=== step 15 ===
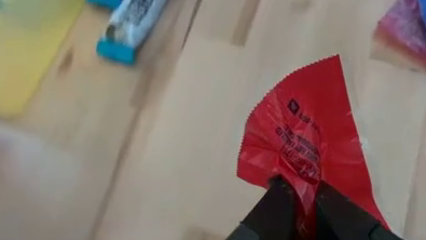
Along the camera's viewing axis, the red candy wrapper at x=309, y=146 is 9.9 cm out.
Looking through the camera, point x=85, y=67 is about 27.5 cm away.
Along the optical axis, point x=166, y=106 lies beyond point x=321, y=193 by 16.1 cm.
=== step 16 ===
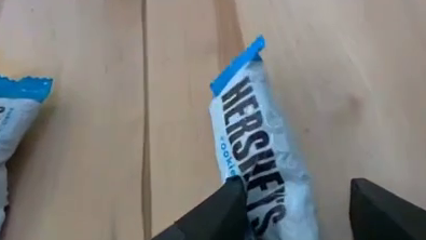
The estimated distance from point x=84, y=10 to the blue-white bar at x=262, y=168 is 12.4 cm.
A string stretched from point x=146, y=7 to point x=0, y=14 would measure 8.1 cm.
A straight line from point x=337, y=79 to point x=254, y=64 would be 3.0 cm long.
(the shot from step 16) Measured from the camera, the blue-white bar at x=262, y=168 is 9.2 cm away.
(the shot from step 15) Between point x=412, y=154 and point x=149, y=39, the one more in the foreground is point x=412, y=154.
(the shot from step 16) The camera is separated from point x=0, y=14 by 19.1 cm.
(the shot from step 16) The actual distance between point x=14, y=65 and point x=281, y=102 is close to 12.2 cm.
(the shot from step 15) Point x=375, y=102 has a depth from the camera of 21.8 cm.
